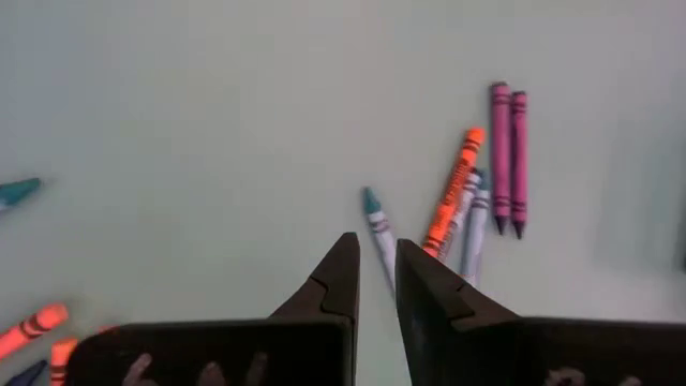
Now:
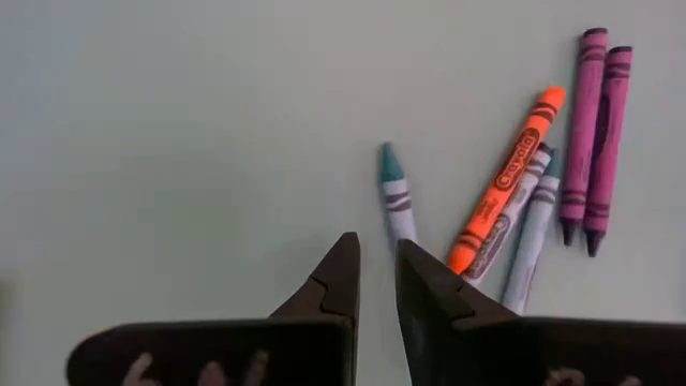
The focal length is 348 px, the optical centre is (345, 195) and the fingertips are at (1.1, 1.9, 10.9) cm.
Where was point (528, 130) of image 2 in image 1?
[461, 160]
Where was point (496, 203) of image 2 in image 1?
[446, 214]
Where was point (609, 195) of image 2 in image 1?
[525, 195]
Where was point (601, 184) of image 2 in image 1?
[519, 189]
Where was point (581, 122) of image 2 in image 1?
[499, 149]
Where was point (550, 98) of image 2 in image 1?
[473, 135]
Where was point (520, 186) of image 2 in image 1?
[461, 200]
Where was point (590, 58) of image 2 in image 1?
[498, 103]
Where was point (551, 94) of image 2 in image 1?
[473, 133]
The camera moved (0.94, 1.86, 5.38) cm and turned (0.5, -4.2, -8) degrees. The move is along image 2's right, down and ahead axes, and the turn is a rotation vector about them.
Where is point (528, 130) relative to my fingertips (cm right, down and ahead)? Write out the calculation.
Same point in image 1: (461, 160)
Lens distortion: small
Corrected for the turn = (461, 160) rotated by (-0.5, 4.2, 8) degrees = (494, 181)
Parallax in y = 181 − 130 = 51 px
Pixels from centre = 181 − 195 = -14 px
Depth = (focal length × move down − pixels from centre × move ahead) ÷ parallax = (348 × 1.86 − (-14) × 5.38) ÷ 51 = (647.28 − (-75.32)) ÷ 51 = 722.6 ÷ 51 = 14.2 cm
Right of the camera = (x − centre x) × depth ÷ focal length = (528 − 345) × 14.2 ÷ 348 = 7.5 cm
Down from the camera = (y − centre y) × depth ÷ focal length = (130 − 195) × 14.2 ÷ 348 = -2.7 cm
Offset = (right, down, depth) − fingertips = (7.5, -2.7, 14.2) − (1.1, 1.9, 10.9) = (6.4, -4.6, 3.3) cm
Between the fingers? no
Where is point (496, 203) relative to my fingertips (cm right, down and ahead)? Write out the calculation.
Same point in image 1: (446, 214)
Lens distortion: small
Corrected for the turn = (446, 214) rotated by (-0.5, 4.2, 8) degrees = (470, 234)
Parallax in y = 234 − 203 = 31 px
Pixels from centre = 234 − 195 = 39 px
Depth = (focal length × move down − pixels from centre × move ahead) ÷ parallax = (348 × 1.86 − 39 × 5.38) ÷ 31 = (647.28 − 209.82) ÷ 31 = 437.46 ÷ 31 = 14.1 cm
Right of the camera = (x − centre x) × depth ÷ focal length = (496 − 345) × 14.1 ÷ 348 = 6.1 cm
Down from the camera = (y − centre y) × depth ÷ focal length = (203 − 195) × 14.1 ÷ 348 = 0.3 cm
Offset = (right, down, depth) − fingertips = (6.1, 0.3, 14.1) − (1.1, 1.9, 10.9) = (5.0, -1.6, 3.2) cm
Between the fingers? no
